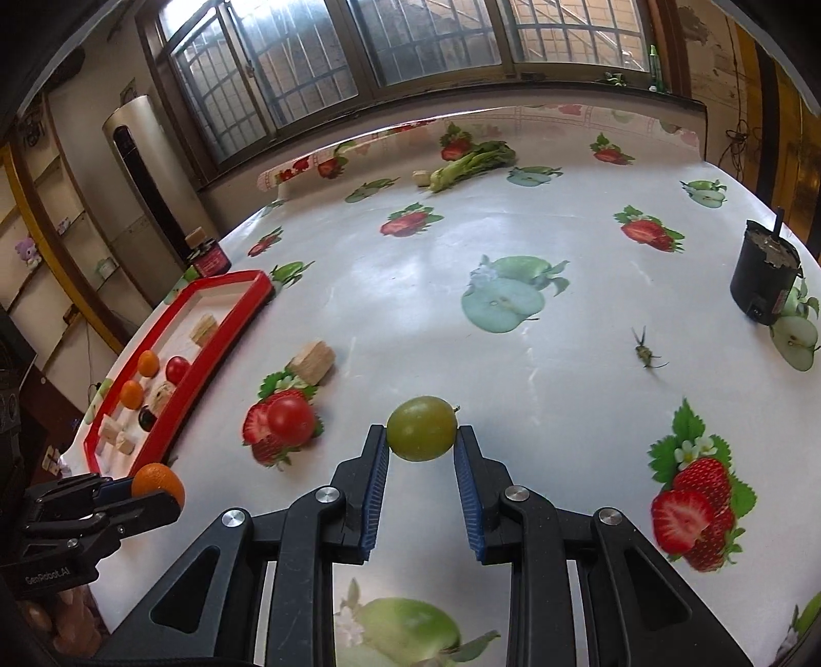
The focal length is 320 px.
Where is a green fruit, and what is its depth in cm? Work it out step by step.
Location: (423, 425)
Opposite edges: (386, 428), (456, 428)
Span in pixels = 456 - 386 = 70 px
True span ~ 2.7 cm
Depth = focal length * true span / span in pixels = 320 * 2.7 / 70 = 12.3 cm
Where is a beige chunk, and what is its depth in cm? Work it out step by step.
Location: (314, 359)
Opposite edges: (299, 377), (327, 345)
Span in pixels = sqrt((327 - 299)**2 + (377 - 345)**2) = 43 px
True span ~ 2.9 cm
Depth = focal length * true span / span in pixels = 320 * 2.9 / 43 = 21.6 cm
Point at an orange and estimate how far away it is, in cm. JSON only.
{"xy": [167, 478], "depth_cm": 12.4}
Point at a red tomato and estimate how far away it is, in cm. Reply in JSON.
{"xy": [292, 420], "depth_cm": 17.1}
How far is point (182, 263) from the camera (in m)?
1.563
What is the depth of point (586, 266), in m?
0.223
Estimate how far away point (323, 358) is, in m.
0.209
